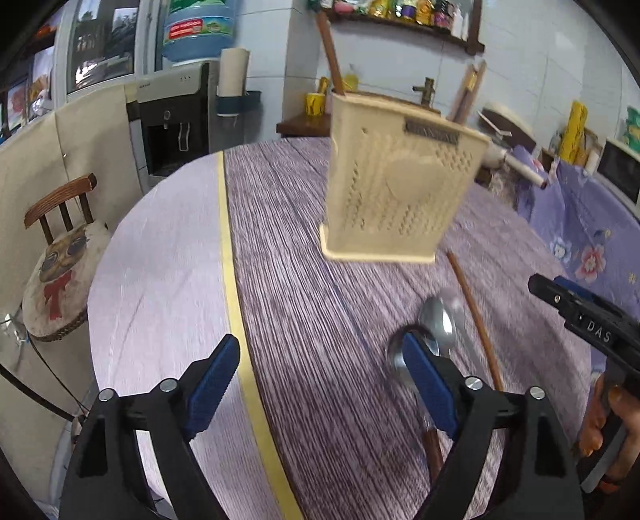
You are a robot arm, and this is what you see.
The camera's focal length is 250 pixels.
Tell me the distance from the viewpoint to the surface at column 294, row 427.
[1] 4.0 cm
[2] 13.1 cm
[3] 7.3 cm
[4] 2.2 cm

[2] 13.1 cm

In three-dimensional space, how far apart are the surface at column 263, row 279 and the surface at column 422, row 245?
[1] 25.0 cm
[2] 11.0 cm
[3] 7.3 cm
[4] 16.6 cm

[4] 16.6 cm

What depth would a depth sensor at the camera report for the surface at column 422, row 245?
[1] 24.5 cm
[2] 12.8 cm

[1] 24.5 cm

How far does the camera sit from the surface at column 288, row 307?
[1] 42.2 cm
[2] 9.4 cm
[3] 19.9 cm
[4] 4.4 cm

[3] 19.9 cm

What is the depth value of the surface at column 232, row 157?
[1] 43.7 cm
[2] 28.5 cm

[1] 43.7 cm

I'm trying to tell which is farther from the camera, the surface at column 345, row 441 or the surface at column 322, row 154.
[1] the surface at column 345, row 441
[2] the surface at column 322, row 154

[2] the surface at column 322, row 154

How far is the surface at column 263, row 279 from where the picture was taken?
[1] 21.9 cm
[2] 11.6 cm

[1] 21.9 cm

